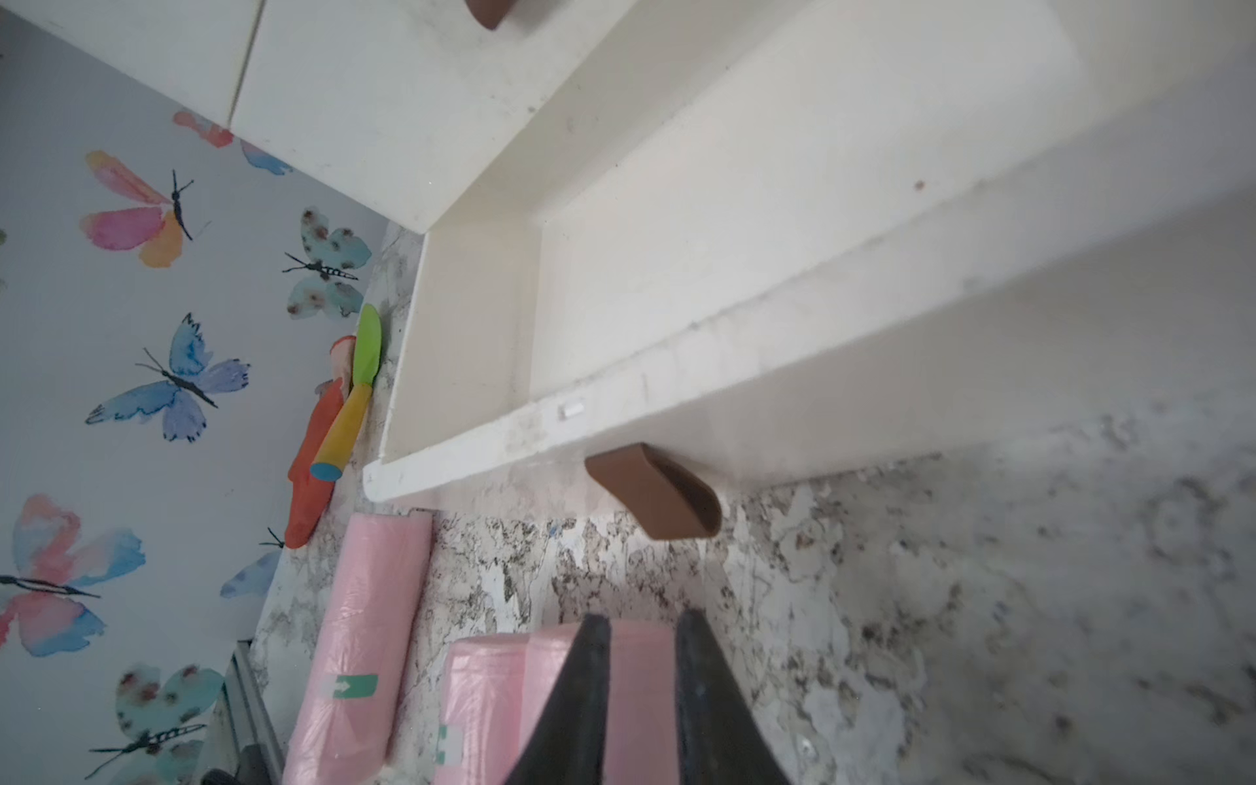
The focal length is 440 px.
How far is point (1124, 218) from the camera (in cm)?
4.6
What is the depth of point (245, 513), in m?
0.554
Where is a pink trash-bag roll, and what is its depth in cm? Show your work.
Pixel: (342, 731)
Endpoints: (318, 639), (404, 661)
Size in pixels = √((404 − 318)² + (661 − 639)²) = 89 px
Actual size ≈ 4.8 cm
Distance = focal length × actual size ÷ size in pixels = 440 × 4.8 ÷ 89 = 23.7 cm
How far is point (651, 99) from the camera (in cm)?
18.8
